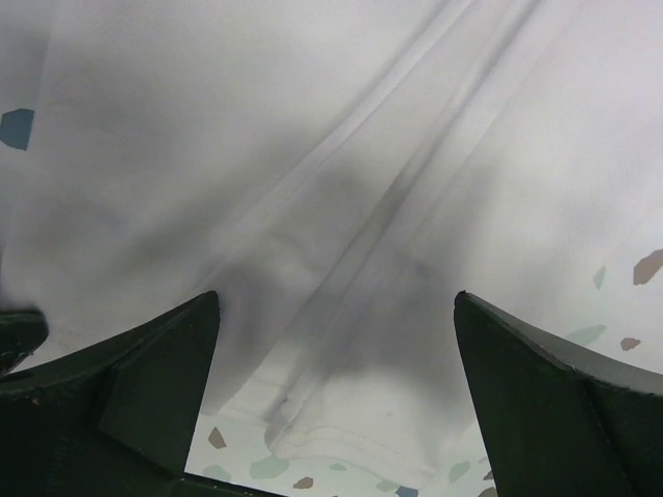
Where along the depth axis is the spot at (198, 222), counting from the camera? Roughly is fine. 15 centimetres from the camera.
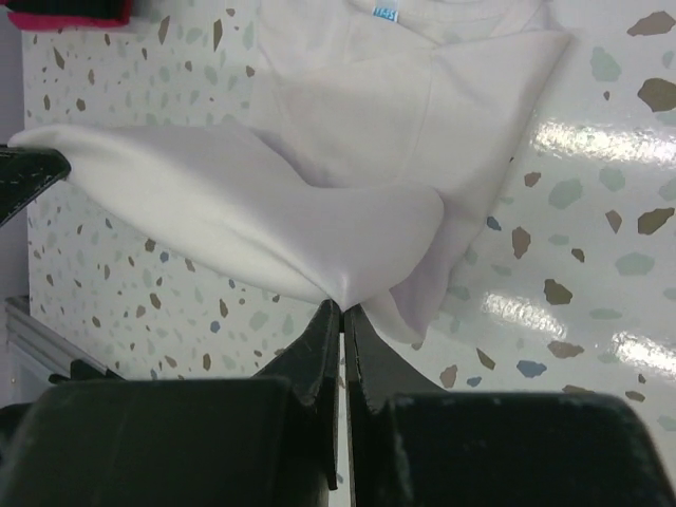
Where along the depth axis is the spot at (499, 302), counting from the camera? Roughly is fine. 29 centimetres from the camera.
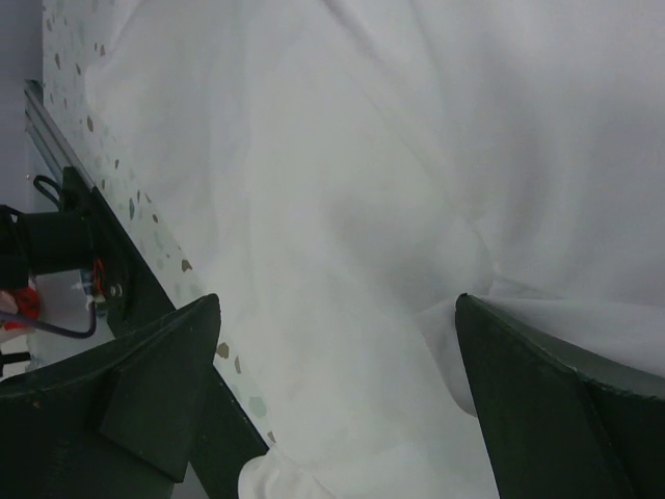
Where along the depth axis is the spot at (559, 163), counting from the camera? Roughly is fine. 13 centimetres from the camera.
